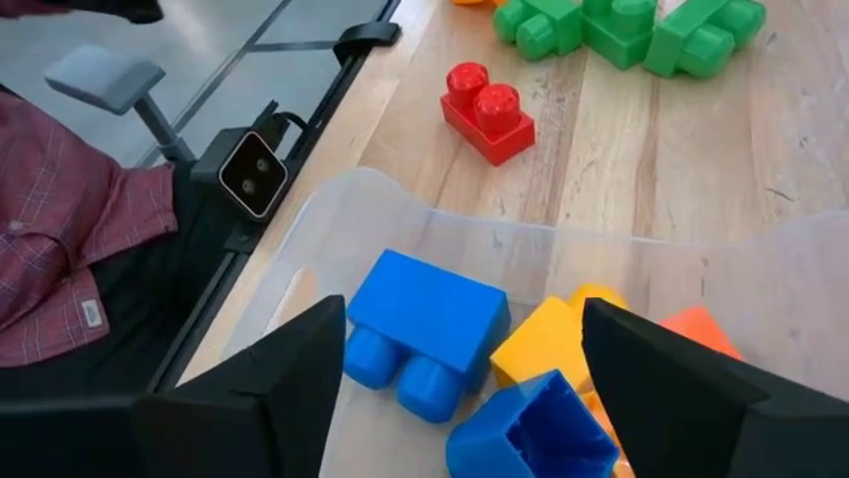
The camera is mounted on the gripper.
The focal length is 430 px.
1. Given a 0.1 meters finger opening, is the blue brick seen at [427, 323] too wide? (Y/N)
N
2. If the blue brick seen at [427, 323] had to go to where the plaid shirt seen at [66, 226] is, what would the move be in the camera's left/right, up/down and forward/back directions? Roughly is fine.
0.44 meters to the left, 0.05 meters up and 0.34 meters forward
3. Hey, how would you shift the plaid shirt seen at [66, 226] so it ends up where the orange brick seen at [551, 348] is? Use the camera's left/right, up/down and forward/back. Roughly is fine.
0.49 meters to the right, 0.06 meters down and 0.35 meters back
